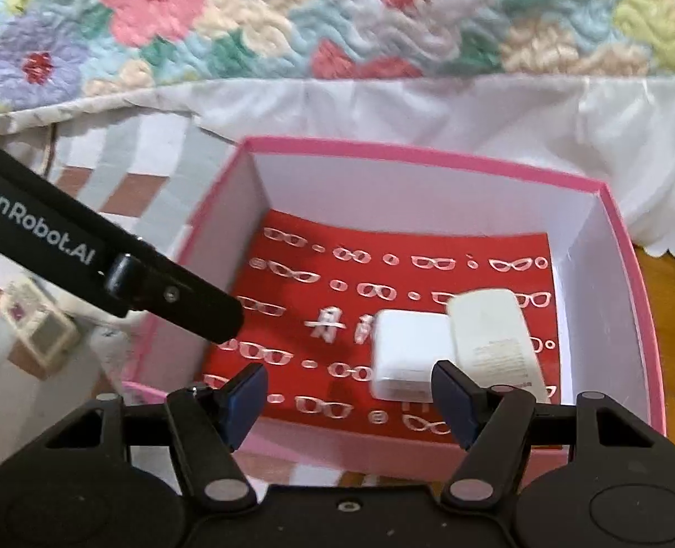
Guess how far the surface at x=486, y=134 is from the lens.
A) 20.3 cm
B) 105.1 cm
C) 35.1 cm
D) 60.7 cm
C) 35.1 cm

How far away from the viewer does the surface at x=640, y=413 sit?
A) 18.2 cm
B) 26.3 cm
A) 18.2 cm

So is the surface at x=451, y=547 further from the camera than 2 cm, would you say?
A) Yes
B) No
A) Yes

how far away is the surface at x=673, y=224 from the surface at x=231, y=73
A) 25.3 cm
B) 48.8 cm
B) 48.8 cm

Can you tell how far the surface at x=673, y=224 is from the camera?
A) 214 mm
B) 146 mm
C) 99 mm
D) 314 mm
D) 314 mm

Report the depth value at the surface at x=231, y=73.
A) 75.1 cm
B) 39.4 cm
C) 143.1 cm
B) 39.4 cm

